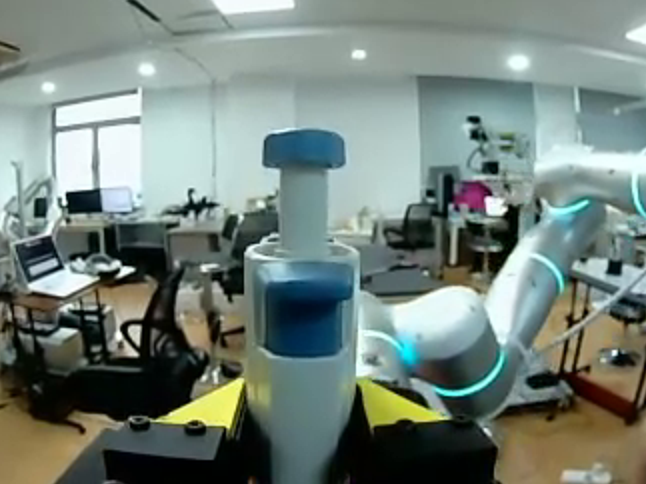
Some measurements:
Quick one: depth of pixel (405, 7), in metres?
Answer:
Its depth is about 3.06 meters.
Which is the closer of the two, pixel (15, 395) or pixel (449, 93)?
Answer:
Pixel (15, 395) is closest.
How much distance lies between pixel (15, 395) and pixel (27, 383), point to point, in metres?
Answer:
They're about 0.21 meters apart.
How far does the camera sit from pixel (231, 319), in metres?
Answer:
That's 3.52 meters.
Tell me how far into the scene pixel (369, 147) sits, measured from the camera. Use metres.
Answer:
Around 5.22 meters.
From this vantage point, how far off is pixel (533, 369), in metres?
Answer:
I'd estimate 2.29 meters.
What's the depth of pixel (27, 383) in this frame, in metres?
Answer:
The camera is 1.96 meters from pixel (27, 383).
